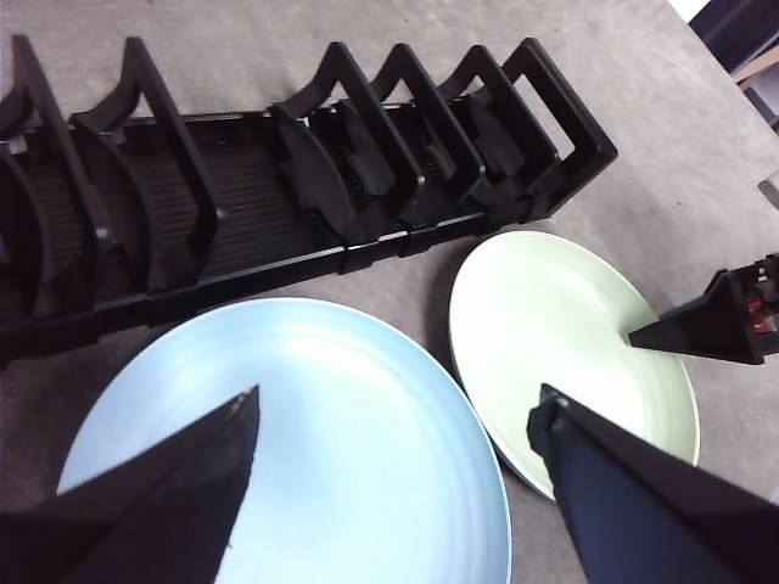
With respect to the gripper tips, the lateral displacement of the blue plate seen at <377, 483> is 0.011 meters left.
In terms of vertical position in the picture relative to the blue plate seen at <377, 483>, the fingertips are further up.
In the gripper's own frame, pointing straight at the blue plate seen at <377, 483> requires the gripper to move down.
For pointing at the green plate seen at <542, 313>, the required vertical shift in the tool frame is down.
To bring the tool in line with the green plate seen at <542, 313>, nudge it right.
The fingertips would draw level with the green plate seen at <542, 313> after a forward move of 0.260 meters.
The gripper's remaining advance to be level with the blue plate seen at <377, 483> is 0.120 meters.
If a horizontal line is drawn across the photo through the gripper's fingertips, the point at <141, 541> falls below it.
